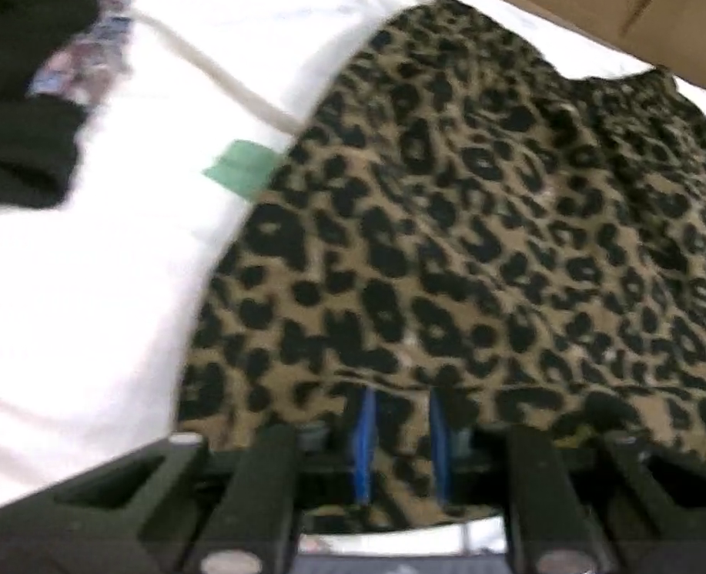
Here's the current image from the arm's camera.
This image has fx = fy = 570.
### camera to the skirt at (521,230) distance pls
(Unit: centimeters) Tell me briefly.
Depth: 31 cm.

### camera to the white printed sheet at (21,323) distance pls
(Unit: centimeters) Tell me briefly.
Depth: 20 cm.

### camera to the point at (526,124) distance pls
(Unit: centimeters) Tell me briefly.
Depth: 36 cm.

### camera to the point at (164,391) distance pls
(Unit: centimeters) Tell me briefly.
Depth: 22 cm.

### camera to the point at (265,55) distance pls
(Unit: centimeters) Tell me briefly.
Depth: 32 cm.

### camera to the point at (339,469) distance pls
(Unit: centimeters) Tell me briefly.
Depth: 9 cm.

